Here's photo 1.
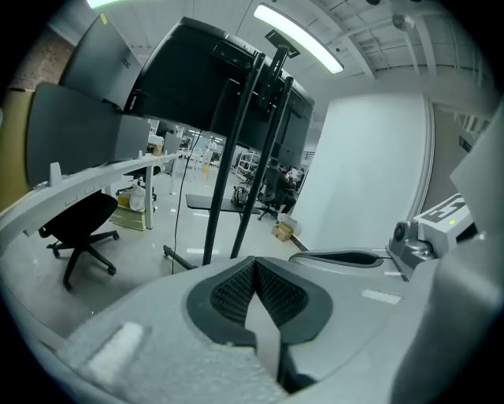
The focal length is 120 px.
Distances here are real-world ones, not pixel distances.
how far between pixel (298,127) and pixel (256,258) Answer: 970 mm
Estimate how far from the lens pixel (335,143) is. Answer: 1343 mm
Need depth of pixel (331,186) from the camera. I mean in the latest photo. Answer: 1353 mm
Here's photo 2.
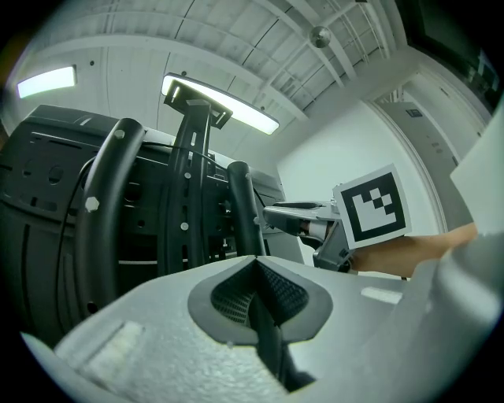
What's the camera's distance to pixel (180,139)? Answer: 203 mm
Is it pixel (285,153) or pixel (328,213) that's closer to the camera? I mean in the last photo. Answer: Pixel (328,213)
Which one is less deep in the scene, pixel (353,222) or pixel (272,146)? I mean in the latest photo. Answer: Pixel (353,222)
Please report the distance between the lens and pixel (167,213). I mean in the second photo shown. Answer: 147 mm
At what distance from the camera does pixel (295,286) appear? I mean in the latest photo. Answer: 60 mm
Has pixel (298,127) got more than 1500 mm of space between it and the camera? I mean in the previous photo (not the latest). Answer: No
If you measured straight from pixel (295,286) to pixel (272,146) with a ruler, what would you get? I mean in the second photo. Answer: 2025 mm
